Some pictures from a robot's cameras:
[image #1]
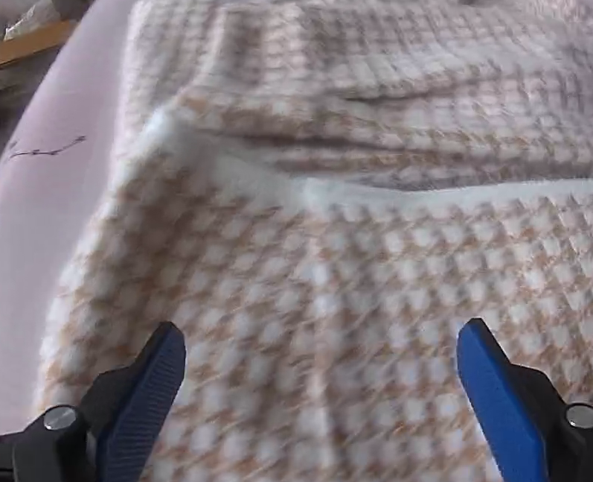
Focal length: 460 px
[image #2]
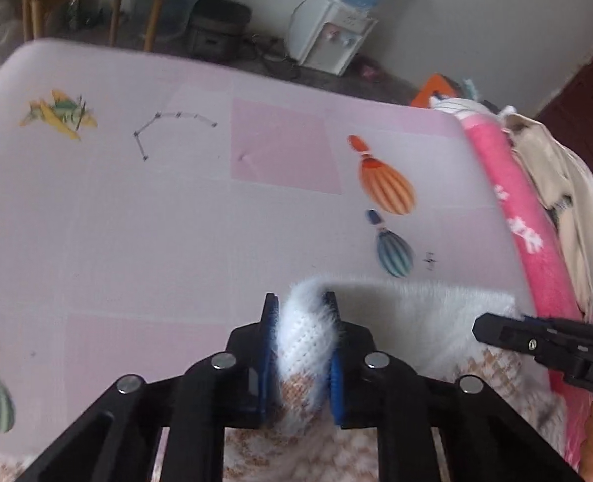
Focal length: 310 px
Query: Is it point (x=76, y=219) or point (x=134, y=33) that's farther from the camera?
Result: In this photo, of point (x=76, y=219) and point (x=134, y=33), the more distant one is point (x=134, y=33).
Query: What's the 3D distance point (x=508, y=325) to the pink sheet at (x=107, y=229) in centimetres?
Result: The Euclidean distance from point (x=508, y=325) to the pink sheet at (x=107, y=229) measures 23.7 centimetres.
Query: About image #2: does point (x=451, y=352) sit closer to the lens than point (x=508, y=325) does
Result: no
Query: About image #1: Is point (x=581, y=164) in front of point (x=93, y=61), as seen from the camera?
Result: yes
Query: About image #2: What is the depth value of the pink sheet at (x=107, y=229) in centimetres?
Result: The distance from the camera to the pink sheet at (x=107, y=229) is 16.0 centimetres.
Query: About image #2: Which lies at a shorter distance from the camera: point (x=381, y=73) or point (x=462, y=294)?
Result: Comparing point (x=381, y=73) with point (x=462, y=294), the nearer to the camera is point (x=462, y=294).
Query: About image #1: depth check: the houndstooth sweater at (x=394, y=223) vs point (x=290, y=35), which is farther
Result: Ranking the houndstooth sweater at (x=394, y=223) and point (x=290, y=35) by depth, the farther comes out as point (x=290, y=35).
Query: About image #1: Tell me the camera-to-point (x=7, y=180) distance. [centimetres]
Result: The estimated depth of point (x=7, y=180) from the camera is 22.5 centimetres.
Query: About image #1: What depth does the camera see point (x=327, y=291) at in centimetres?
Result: Looking through the camera, point (x=327, y=291) is about 16.5 centimetres away.
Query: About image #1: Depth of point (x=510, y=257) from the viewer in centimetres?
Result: The camera sees point (x=510, y=257) at a depth of 16.3 centimetres.
